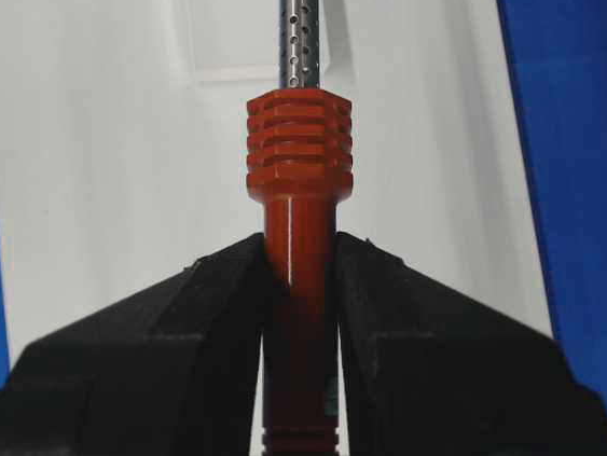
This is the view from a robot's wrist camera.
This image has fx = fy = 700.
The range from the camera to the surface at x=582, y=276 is 31.6 centimeters.
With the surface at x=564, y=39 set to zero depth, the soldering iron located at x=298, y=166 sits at -18.2 centimeters.
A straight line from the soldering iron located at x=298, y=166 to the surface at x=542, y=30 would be 22.7 centimeters long.
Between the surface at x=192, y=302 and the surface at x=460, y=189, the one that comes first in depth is the surface at x=192, y=302.
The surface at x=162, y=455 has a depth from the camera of 6.3 centimeters.
